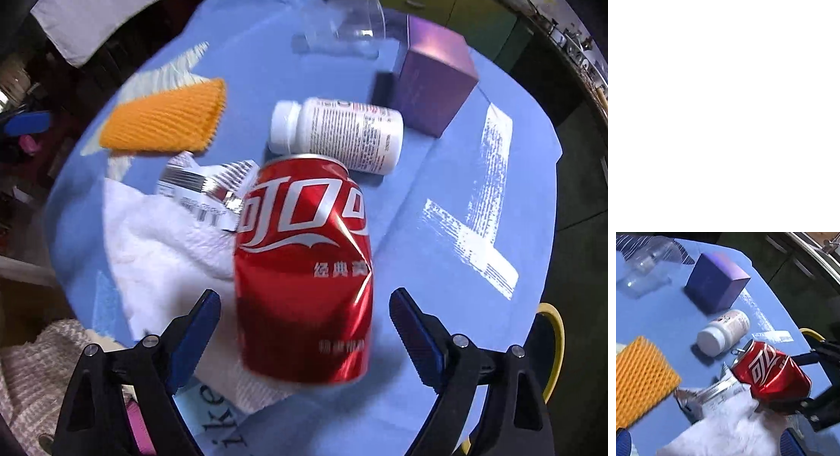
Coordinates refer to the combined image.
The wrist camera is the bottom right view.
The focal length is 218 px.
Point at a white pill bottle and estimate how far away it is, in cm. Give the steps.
Pixel: (724, 332)
Endpoints: (712, 320), (734, 345)
Span in pixels = sqrt((734 - 712)^2 + (345 - 320)^2) = 33 px
Actual span ≈ 4.6 cm
Depth = focal length * actual span / span in pixels = 218 * 4.6 / 33 = 30.4 cm
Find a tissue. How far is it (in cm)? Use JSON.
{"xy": [735, 432], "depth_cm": 22.3}
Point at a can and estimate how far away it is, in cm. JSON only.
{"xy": [770, 373], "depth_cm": 28.2}
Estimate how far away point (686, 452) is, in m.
0.20
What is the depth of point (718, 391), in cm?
24.6
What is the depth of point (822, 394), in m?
0.24
